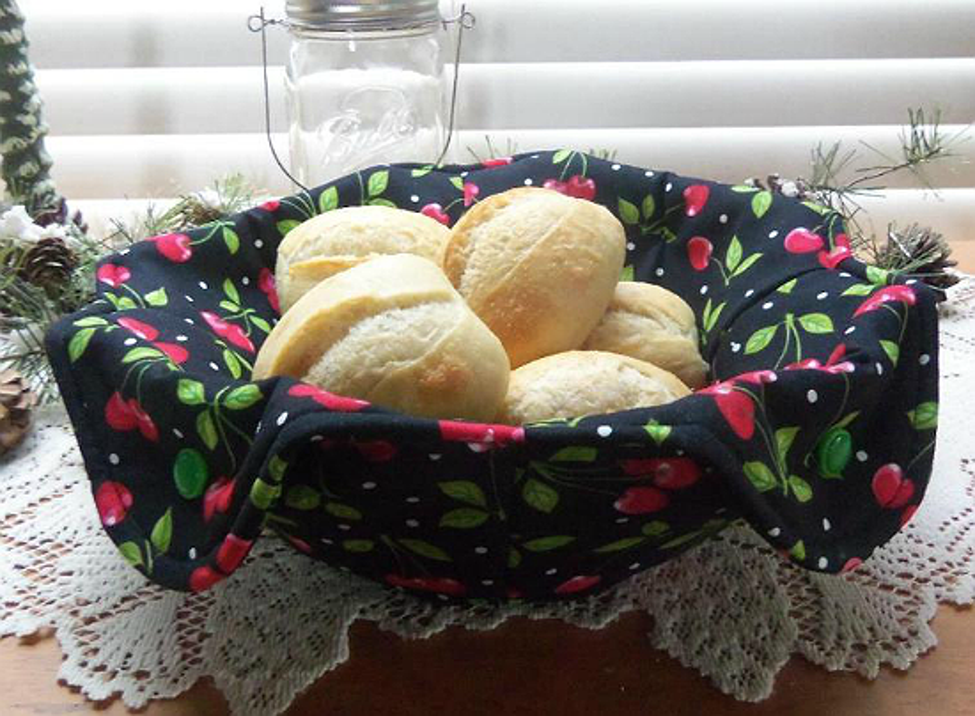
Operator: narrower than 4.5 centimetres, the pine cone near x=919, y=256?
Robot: yes
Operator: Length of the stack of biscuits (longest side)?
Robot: ~17.7 centimetres
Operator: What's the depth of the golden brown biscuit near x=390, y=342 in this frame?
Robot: ~56.5 centimetres
